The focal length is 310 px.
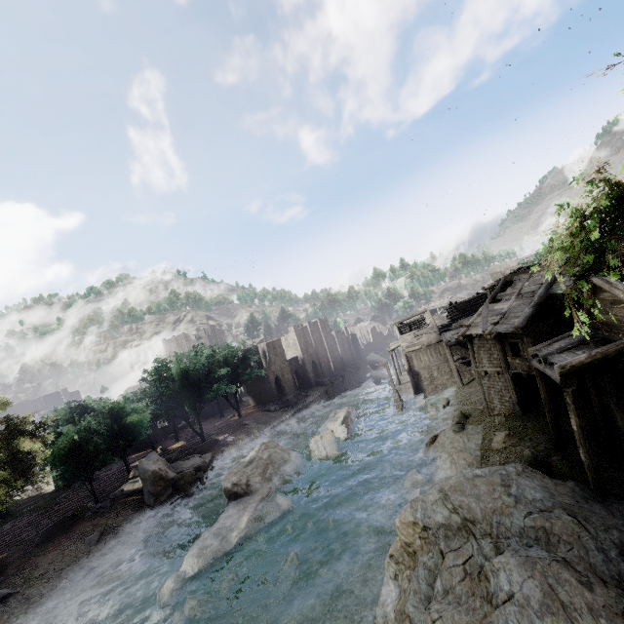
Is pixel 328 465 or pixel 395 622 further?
pixel 328 465

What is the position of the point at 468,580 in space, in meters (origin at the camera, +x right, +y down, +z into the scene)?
(4.53, 7.78, 9.03)

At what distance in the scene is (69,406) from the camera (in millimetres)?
35938

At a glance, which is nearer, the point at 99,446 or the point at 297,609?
the point at 297,609

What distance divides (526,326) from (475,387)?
16.1 metres

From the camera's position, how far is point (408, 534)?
1199cm

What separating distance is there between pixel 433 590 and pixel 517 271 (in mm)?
23713

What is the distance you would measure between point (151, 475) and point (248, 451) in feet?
38.6

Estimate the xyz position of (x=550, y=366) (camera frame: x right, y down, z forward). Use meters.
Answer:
(10.05, 2.28, 13.16)

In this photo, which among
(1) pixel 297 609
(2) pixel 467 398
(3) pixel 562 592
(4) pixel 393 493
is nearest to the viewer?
(3) pixel 562 592

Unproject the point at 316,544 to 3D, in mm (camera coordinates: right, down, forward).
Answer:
(251, 13322, 17875)

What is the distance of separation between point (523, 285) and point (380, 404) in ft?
83.3

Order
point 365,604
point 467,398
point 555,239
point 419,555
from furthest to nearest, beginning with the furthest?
point 467,398 > point 365,604 > point 419,555 > point 555,239

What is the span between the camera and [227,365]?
4744 cm

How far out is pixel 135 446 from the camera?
45281 mm

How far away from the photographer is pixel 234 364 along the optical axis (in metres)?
47.7

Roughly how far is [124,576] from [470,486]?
2111 cm

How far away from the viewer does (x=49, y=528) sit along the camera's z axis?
23.8m

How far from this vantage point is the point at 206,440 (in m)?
40.4

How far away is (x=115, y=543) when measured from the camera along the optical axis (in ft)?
72.5

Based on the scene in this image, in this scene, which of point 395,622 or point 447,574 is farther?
point 395,622

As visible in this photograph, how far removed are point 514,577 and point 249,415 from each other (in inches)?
1716

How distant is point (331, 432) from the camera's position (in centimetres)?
3191
